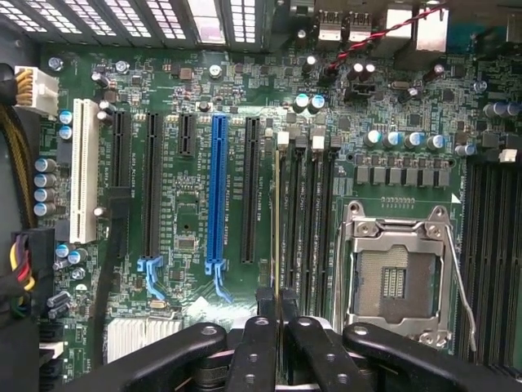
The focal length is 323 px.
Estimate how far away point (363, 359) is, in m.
0.093
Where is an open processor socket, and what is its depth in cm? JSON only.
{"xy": [395, 282], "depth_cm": 20.8}
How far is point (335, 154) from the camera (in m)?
0.190
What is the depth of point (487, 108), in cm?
20.5
